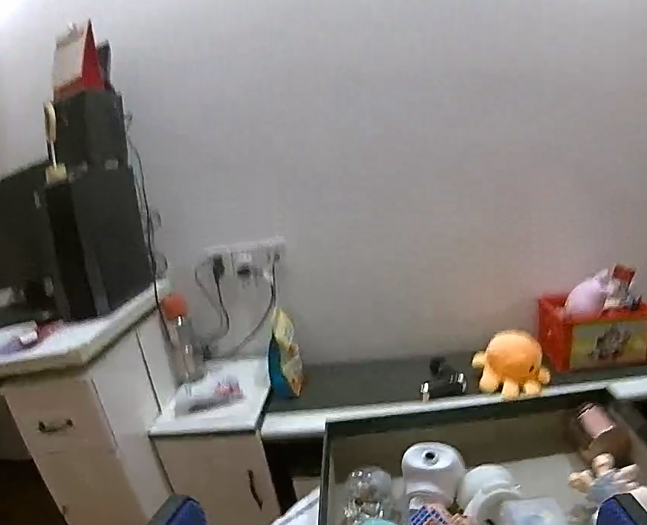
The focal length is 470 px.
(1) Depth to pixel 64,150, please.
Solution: 1.065 m
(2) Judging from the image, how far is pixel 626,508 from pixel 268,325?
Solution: 1.348 m
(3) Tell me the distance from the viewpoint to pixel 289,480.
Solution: 1.119 m
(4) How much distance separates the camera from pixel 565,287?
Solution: 1.311 m
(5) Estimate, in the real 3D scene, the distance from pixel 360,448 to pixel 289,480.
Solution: 0.826 m
